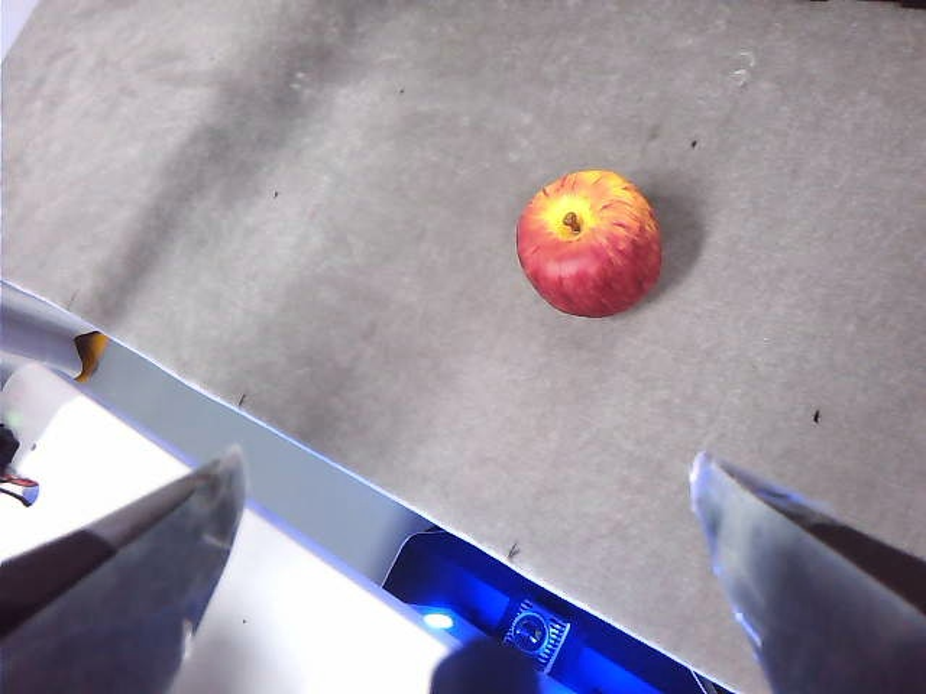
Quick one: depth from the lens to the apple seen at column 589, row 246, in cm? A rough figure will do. 31
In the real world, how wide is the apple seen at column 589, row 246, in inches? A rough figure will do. 3
